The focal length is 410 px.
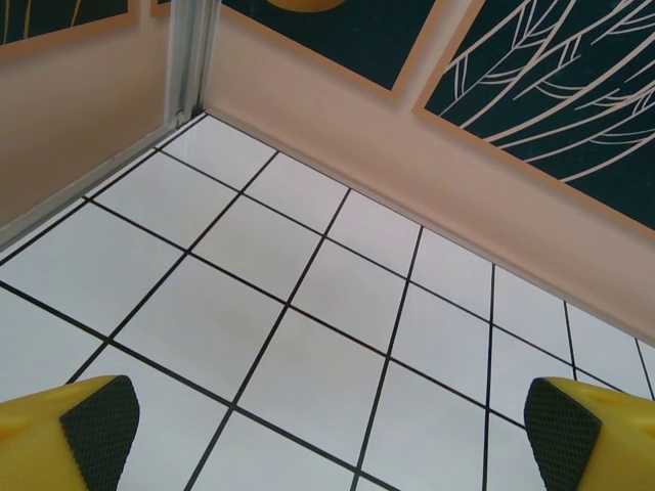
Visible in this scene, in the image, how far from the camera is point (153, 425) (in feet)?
0.852

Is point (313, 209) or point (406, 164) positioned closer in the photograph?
point (313, 209)

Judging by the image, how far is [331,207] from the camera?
1.521ft

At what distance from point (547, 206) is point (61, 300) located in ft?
1.622

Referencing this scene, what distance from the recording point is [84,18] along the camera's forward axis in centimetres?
33.5

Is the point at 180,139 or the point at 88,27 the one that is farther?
the point at 180,139

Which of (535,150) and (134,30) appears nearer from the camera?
(134,30)

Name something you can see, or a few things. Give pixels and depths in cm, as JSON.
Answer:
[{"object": "wall", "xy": [410, 175], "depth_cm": 50.6}]

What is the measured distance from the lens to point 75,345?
10.84 inches

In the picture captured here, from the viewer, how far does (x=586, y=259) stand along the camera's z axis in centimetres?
49.5

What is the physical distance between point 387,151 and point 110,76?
308 mm

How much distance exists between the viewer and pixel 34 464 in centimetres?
6.4

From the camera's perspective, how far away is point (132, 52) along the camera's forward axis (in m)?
0.399

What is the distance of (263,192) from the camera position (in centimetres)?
44.1

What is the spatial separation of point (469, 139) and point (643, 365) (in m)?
0.333

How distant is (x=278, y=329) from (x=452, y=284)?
8.34 inches

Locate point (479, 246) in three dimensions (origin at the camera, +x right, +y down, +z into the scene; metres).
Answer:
(0.203, -0.003, 0.533)

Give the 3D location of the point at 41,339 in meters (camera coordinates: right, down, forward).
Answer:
(-0.192, 0.062, 0.270)
